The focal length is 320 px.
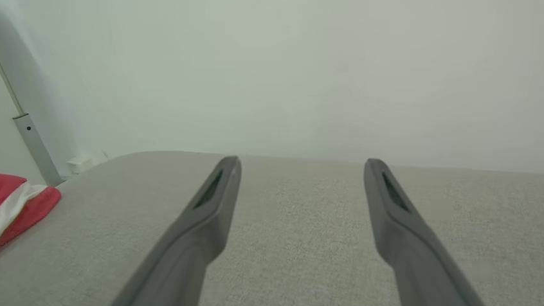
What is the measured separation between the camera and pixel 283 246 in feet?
0.94

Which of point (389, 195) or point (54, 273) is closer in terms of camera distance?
point (389, 195)

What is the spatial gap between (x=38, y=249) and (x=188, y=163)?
0.675 ft

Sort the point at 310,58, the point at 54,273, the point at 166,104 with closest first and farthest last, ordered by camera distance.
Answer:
the point at 54,273, the point at 310,58, the point at 166,104

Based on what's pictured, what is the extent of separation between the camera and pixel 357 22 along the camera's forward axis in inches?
21.28

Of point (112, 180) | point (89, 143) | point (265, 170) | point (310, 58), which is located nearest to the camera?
point (265, 170)

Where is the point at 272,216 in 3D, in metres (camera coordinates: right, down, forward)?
(0.001, 0.063, 0.326)

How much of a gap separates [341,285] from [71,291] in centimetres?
23.7

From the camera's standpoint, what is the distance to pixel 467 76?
1.643ft

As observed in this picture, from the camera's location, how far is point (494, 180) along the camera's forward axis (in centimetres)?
30.6

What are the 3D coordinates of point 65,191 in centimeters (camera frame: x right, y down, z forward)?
(-30.4, 5.5, 50.1)

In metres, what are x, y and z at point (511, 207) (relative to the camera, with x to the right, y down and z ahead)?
(0.214, 0.050, 0.266)

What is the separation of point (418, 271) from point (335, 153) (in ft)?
2.12

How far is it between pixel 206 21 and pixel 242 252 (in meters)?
0.56

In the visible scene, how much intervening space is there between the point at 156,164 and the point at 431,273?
0.52 meters

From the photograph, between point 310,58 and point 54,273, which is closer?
point 54,273

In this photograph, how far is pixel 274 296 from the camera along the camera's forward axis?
0.799 feet

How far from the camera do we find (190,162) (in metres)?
0.51

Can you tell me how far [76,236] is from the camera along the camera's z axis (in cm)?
38.4

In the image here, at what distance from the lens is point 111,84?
93.6cm

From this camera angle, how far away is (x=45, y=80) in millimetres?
1076

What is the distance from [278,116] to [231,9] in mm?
249

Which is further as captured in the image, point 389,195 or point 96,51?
point 96,51
